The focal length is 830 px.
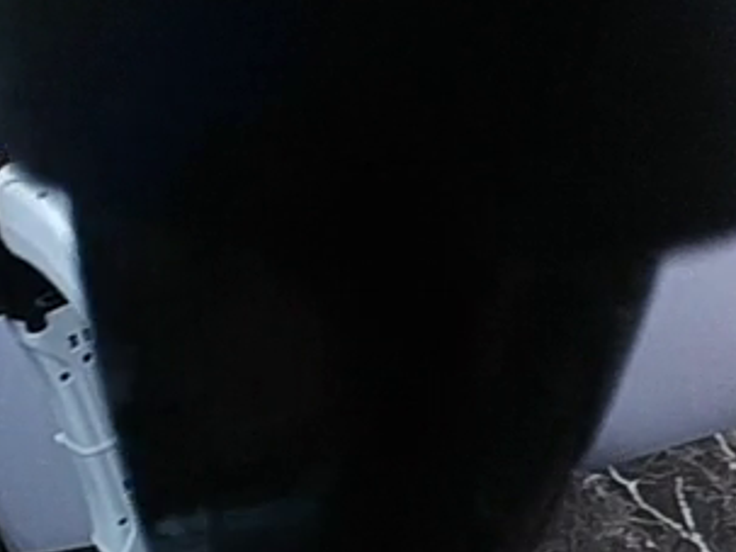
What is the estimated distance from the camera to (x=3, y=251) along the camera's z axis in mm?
433

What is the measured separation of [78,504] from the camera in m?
0.80

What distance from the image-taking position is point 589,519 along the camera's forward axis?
2.325 ft

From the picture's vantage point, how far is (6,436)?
770 mm

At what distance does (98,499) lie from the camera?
1.654 ft

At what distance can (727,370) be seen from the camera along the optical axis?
2.693 feet

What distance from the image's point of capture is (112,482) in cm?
50.0

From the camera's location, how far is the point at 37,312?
0.46m
